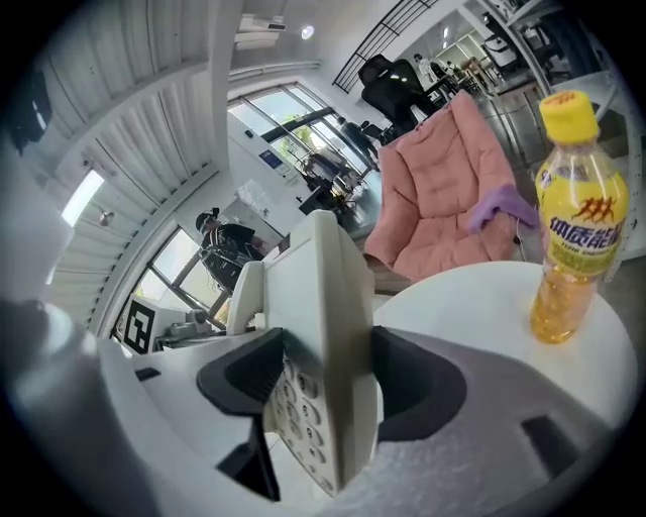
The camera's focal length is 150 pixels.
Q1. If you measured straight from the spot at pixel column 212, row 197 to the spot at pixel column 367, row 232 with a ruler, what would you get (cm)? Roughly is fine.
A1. Approx. 269 cm

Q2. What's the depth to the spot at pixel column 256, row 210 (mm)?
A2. Approx. 2221 mm

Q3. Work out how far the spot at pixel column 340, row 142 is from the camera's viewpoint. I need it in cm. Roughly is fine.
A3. Approx. 433 cm

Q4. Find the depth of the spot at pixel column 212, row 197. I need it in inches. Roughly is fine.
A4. Approx. 90 in

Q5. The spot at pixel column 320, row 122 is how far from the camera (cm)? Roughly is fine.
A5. Approx. 411 cm

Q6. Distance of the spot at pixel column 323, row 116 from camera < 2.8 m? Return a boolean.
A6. False

